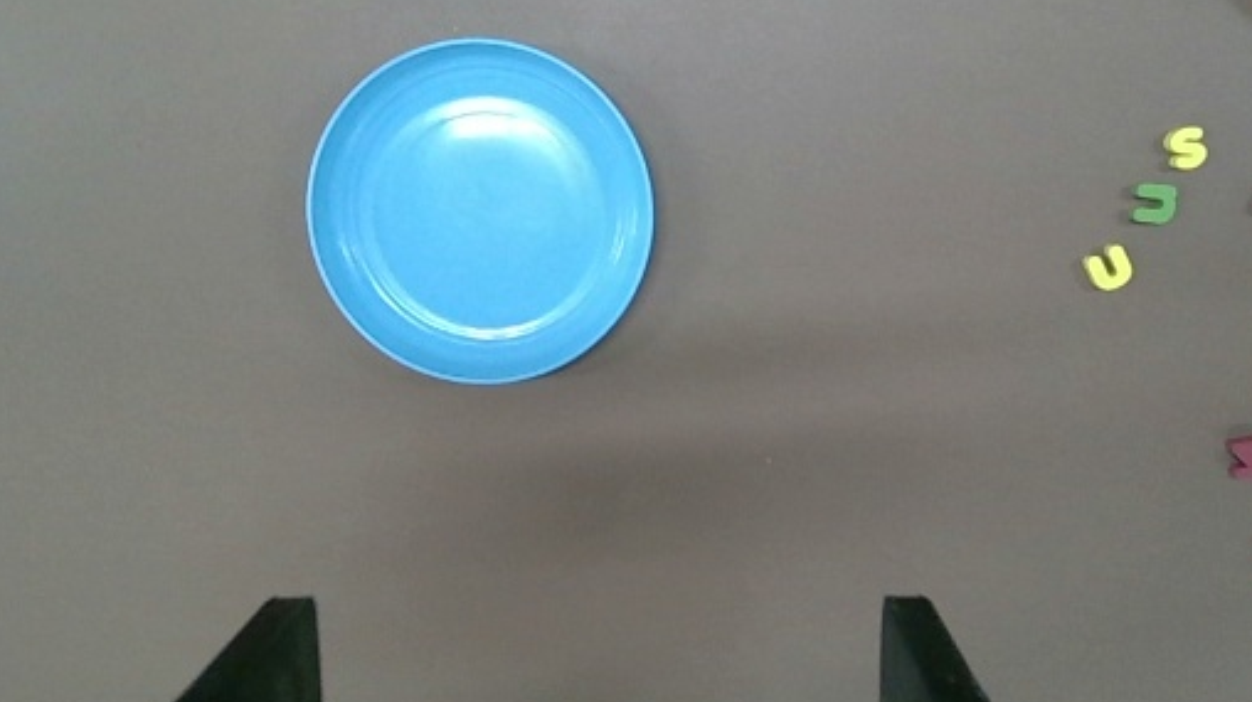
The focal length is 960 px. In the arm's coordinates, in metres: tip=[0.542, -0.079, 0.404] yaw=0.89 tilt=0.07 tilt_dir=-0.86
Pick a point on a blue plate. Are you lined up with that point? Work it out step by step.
Blue plate: pixel (481, 210)
Going straight down, the gripper lands at: (654, 252)
Offset right in the image ≈ -0.101 m
Offset up in the image ≈ 0.028 m
Image right, in the arm's axes = (cos(yaw), sin(yaw)) = (cos(0.89), sin(0.89)) = (0.629, 0.777)
Image up, in the arm's axes = (-sin(yaw), cos(yaw)) = (-0.777, 0.629)
Move = offset right · image right + offset up · image up = -0.101 · (0.629, 0.777) + 0.028 · (-0.777, 0.629) = (-0.085, -0.061) m
Goal = tip + move = (0.542, -0.079) + (-0.085, -0.061) = (0.457, -0.140) m
Length of the move = √((-0.085)² + (-0.061)²) = 0.105 m
Lined up (within 0.02 m)? 0.105 ≥ 0.02, so no
